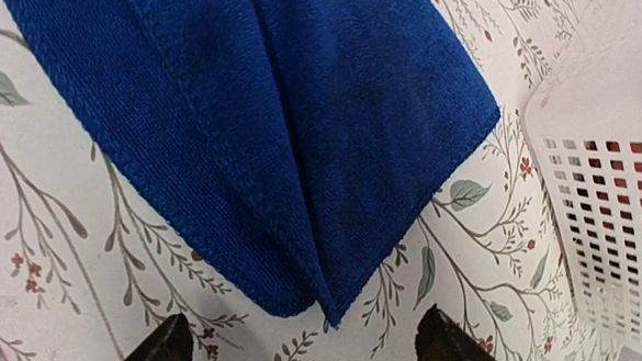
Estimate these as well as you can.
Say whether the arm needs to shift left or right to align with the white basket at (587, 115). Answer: Right
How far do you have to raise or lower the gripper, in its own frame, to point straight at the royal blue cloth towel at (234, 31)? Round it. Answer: 7cm up
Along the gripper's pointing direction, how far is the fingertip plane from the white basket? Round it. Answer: About 7cm
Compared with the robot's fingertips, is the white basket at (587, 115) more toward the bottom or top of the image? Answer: Top
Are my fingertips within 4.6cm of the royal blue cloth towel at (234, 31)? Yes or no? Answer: No
